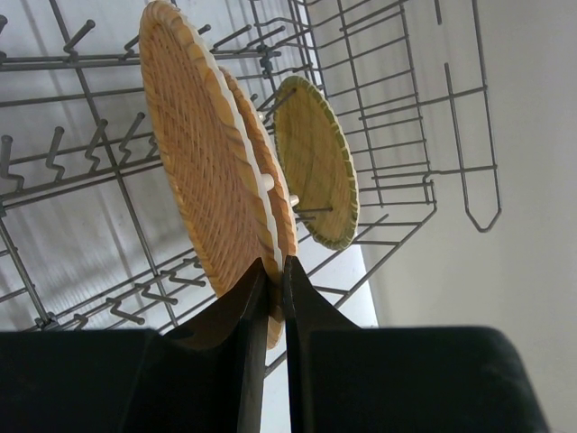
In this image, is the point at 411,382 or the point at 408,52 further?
the point at 408,52

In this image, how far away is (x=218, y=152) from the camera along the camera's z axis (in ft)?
0.577

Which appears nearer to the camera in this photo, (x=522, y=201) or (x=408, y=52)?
(x=408, y=52)

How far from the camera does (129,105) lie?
0.333m

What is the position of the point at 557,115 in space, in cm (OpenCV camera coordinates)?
(31.2, -12.1, 41.1)

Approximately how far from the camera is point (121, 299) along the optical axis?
0.317m

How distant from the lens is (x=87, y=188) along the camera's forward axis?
312 millimetres

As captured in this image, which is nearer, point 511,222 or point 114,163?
point 114,163

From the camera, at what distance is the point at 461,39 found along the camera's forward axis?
0.414m

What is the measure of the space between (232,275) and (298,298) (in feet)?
0.407

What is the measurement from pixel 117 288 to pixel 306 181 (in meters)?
0.214

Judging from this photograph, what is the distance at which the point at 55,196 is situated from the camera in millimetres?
286

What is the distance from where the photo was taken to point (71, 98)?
0.295m

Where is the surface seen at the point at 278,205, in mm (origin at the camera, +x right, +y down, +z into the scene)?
(-7, -8, 216)

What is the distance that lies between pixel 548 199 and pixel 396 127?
0.213 metres

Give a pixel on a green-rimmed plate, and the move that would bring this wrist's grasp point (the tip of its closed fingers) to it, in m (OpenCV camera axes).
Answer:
[315,172], offset (0.031, -0.066, 0.209)

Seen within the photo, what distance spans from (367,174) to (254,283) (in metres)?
0.458

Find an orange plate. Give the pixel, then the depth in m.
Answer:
(287, 221), 0.217 m

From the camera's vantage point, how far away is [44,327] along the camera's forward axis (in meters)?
0.254
